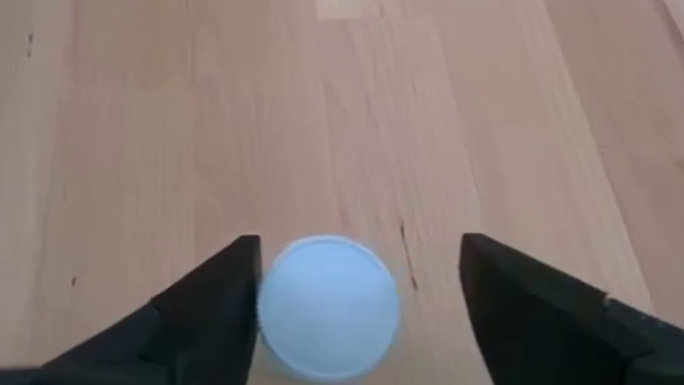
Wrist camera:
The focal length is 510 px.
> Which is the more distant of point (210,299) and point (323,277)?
point (323,277)
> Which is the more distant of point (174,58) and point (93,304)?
point (174,58)
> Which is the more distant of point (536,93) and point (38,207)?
point (536,93)
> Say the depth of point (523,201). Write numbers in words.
seventeen centimetres
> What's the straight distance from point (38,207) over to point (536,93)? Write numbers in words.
eighteen centimetres
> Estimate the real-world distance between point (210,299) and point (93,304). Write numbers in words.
nine centimetres
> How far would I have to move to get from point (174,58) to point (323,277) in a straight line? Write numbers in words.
twelve centimetres
